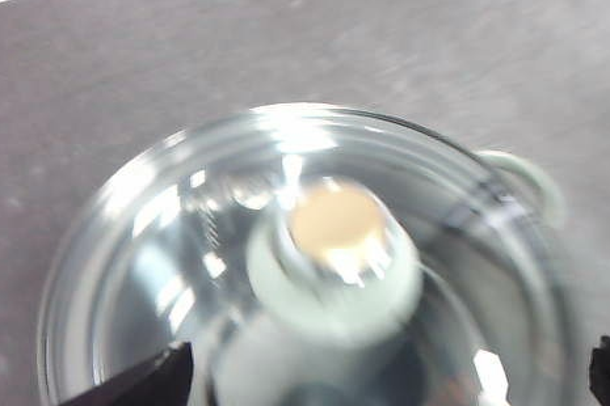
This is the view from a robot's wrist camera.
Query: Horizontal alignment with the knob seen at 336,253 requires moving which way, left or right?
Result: left
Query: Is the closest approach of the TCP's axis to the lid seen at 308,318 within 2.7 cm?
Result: No
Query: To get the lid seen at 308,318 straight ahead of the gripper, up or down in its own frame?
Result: down
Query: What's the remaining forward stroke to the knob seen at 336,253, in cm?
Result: 9.8
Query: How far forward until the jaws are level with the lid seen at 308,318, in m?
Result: 0.101
